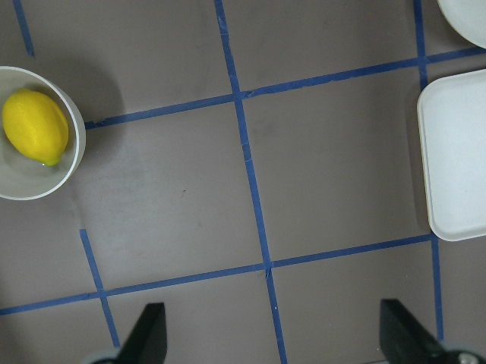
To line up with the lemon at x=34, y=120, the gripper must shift left.
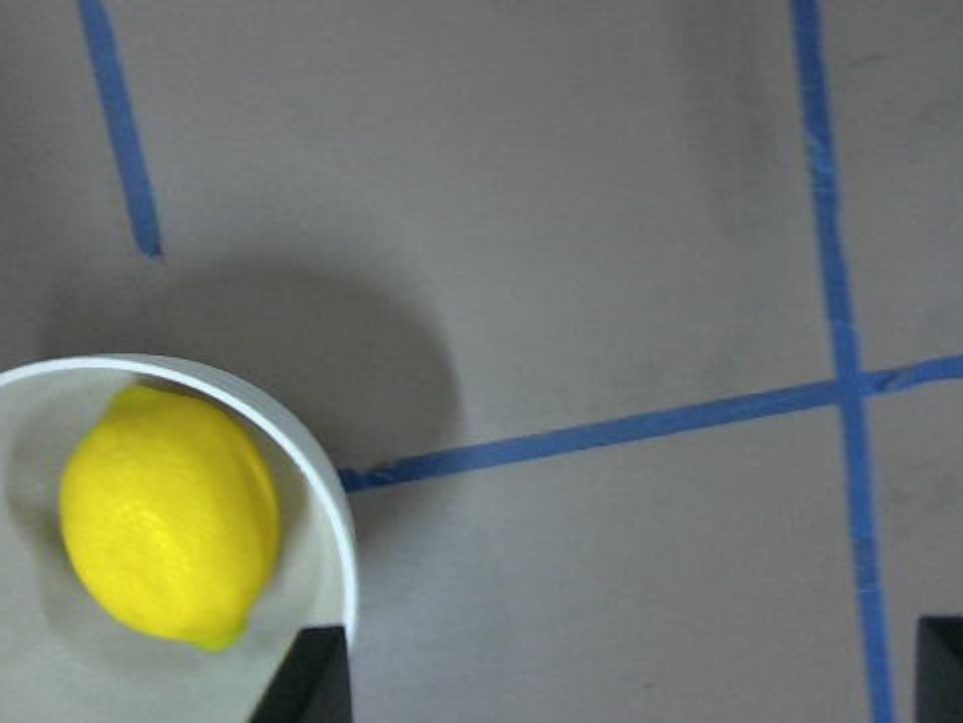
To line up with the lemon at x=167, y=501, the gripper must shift left.
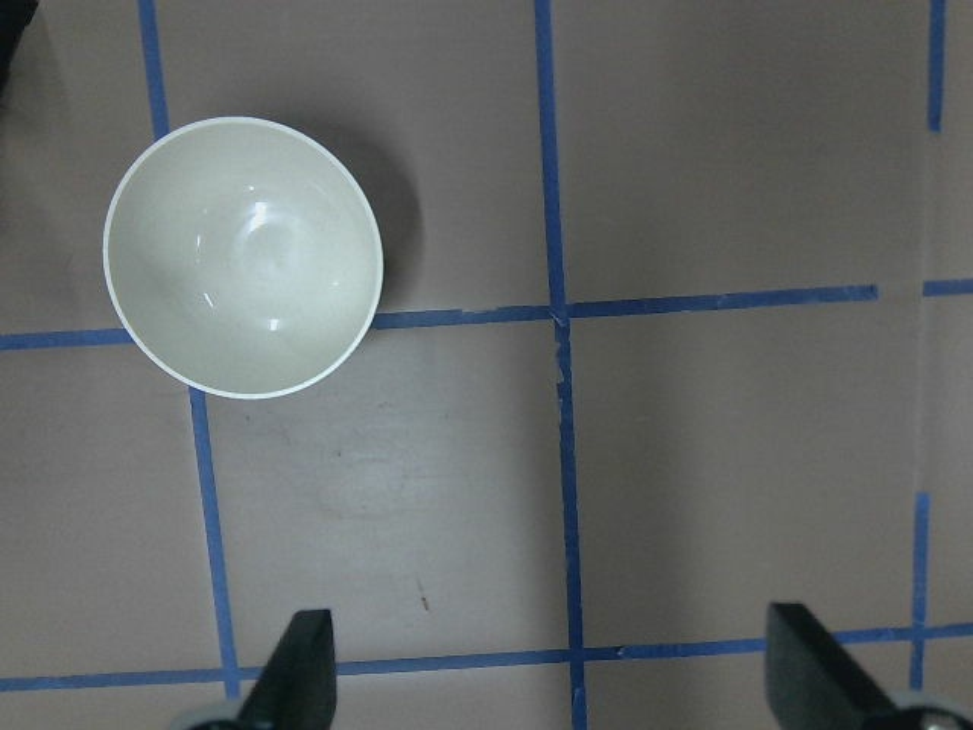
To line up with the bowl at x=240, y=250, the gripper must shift left.
